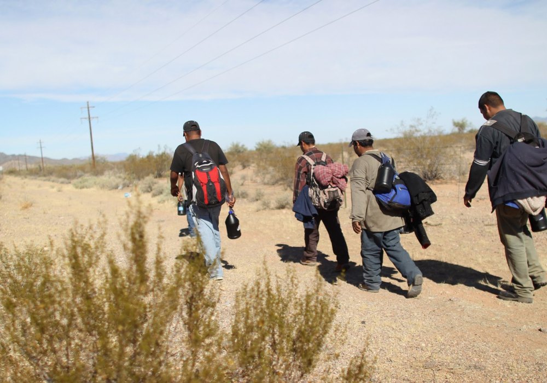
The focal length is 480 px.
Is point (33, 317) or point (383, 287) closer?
point (33, 317)

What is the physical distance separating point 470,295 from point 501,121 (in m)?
1.96

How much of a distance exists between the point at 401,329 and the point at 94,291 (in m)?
2.67

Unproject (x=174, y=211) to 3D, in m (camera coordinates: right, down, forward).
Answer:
(-2.73, 0.55, 13.22)

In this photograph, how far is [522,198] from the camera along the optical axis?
4691 mm

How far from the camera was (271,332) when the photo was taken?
9.44ft

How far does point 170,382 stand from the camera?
2314mm

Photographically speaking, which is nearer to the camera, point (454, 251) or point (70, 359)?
point (70, 359)

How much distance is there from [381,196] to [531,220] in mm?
1528

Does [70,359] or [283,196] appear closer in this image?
[70,359]

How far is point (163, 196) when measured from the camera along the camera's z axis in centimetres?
1609

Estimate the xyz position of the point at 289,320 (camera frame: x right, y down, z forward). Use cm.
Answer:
(11, 89, 332)

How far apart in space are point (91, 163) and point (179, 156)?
135ft

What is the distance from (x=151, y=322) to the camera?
247cm

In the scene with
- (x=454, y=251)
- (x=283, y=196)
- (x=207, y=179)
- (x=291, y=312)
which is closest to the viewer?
(x=291, y=312)

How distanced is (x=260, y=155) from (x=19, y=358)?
1113 inches

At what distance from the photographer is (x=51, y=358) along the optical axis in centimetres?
268

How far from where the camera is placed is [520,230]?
4992 mm

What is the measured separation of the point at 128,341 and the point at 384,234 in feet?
11.1

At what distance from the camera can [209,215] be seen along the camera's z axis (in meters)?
5.44

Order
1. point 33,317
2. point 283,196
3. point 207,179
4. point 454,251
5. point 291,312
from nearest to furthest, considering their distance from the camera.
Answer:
point 33,317 → point 291,312 → point 207,179 → point 454,251 → point 283,196

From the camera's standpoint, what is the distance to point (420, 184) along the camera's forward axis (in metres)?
5.04

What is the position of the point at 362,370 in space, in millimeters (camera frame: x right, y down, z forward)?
(464, 935, 2506)
